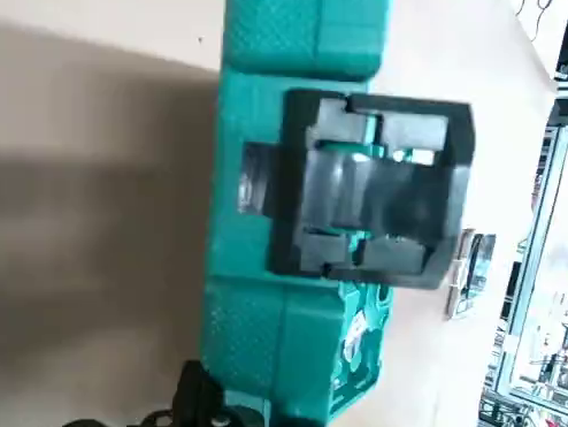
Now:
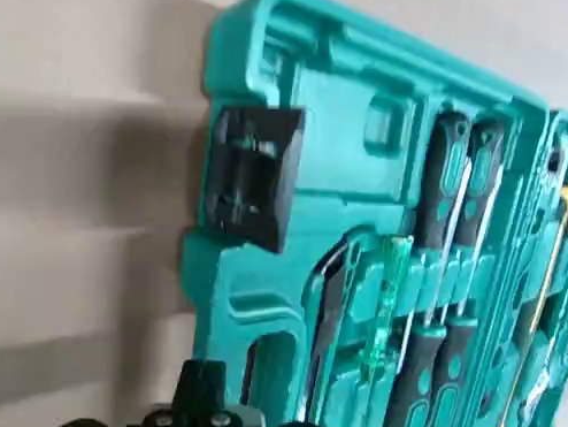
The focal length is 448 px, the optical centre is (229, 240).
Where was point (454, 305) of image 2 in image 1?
hidden
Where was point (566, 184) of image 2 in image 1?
hidden
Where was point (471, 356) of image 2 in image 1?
hidden
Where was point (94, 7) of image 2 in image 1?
out of view
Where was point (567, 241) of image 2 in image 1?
hidden
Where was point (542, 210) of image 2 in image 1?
hidden
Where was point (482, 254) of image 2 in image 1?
hidden
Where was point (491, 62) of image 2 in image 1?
hidden
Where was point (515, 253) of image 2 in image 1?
hidden
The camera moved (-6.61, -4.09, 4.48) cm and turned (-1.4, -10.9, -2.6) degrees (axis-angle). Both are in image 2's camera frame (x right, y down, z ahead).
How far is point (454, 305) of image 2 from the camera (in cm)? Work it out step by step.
Same point in image 1: hidden, so can't triangulate
Depth by eye ≈ 30.2 cm
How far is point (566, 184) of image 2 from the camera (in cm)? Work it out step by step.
Same point in image 1: hidden, so can't triangulate
Depth by eye ≈ 36.7 cm
